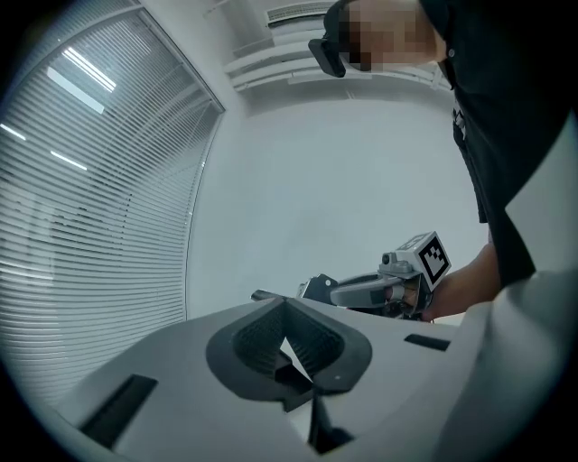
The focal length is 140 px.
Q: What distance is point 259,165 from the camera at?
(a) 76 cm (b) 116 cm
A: a
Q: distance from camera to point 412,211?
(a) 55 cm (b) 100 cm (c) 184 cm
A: a
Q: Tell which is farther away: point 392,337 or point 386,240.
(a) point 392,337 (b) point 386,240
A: b
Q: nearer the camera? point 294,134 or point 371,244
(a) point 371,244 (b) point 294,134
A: a
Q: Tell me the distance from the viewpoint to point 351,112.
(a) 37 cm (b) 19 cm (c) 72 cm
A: c
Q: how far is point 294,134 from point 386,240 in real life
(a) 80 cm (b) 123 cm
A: a
